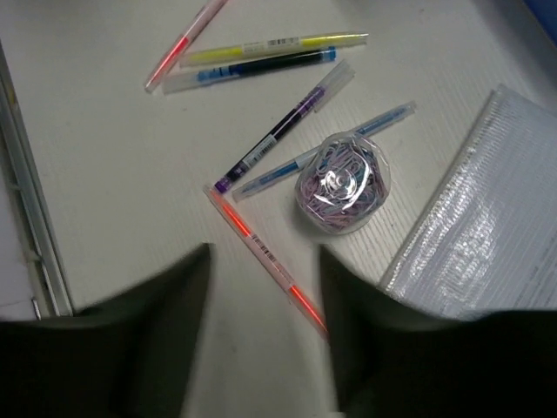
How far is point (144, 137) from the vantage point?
27.6cm

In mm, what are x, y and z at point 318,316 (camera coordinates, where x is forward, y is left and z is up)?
(240, -28, -72)

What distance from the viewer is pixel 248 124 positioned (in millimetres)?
270

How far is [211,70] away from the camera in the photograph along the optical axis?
0.273 m

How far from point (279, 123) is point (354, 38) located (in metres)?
0.094

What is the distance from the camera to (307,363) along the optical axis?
23.9 centimetres

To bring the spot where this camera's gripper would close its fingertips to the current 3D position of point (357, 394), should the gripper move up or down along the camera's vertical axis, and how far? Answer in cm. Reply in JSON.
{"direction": "down", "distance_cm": 2.0}

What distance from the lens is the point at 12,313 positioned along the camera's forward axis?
0.858 ft

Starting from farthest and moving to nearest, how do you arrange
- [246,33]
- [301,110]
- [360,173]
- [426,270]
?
1. [246,33]
2. [301,110]
3. [426,270]
4. [360,173]

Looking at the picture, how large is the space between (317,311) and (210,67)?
0.211 m

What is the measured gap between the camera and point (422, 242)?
24.2 cm

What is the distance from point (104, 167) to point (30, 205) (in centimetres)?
6.9

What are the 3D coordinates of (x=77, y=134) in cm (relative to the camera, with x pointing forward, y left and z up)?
(28.2, 16.9, 6.6)

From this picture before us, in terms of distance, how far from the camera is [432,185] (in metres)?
0.251

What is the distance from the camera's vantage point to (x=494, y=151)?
24.7cm

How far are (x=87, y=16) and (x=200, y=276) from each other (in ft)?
0.996

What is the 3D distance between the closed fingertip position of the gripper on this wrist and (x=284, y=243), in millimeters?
104

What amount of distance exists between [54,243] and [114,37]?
0.182 meters

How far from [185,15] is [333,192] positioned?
21.0 centimetres

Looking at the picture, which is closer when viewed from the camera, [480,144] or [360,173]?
[360,173]

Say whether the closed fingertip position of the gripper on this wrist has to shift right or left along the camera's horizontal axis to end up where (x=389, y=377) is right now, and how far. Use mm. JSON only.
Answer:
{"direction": "right", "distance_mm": 25}

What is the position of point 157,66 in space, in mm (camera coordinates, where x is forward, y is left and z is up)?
(280, 100, 122)

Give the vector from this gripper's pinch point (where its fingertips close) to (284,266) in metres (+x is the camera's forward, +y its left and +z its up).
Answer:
(0.101, -0.010, -0.021)

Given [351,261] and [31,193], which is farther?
[31,193]

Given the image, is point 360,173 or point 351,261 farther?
point 351,261

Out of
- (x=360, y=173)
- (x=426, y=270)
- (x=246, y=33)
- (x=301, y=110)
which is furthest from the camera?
(x=246, y=33)

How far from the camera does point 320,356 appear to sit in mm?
239
